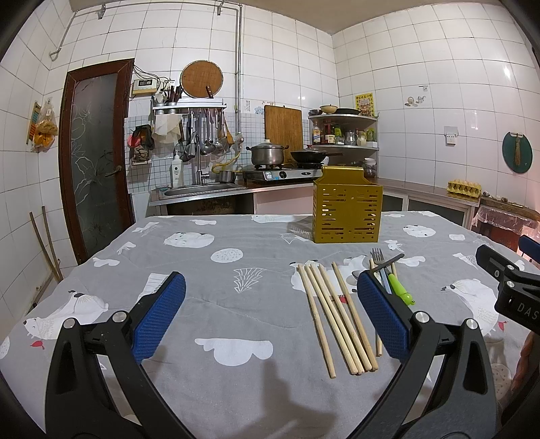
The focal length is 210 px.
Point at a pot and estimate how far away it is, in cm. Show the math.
Location: (270, 153)
Endpoints: (251, 153), (283, 152)
Size in pixels = sqrt((283 - 251)^2 + (153 - 152)^2) = 32 px
Physical size ≈ 24.1 cm
Distance = focal length * physical size / size in pixels = 210 * 24.1 / 32 = 158.2 cm
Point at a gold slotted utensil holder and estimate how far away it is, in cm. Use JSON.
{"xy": [347, 212], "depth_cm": 43.2}
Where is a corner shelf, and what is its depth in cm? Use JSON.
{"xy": [344, 131], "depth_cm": 206.1}
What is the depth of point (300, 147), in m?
2.049
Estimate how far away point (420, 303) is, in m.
0.218
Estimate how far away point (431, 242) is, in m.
0.401
